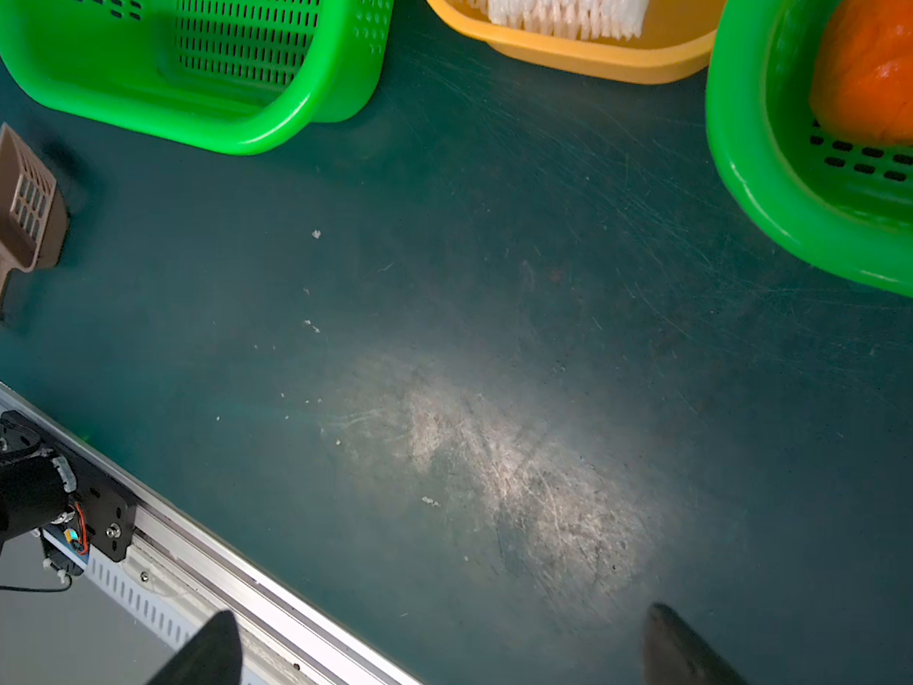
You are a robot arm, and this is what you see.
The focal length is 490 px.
[request] Hey, can you tell whether the gripper is left or right of the perforated green plastic basket seen at (211, 50) in this picture?
1: left 2: right
[reply] 2
[request] In the camera frame, which vertical direction should the end effector take to move toward the perforated green plastic basket seen at (211, 50): up or down?
1: up 2: down
[reply] 1
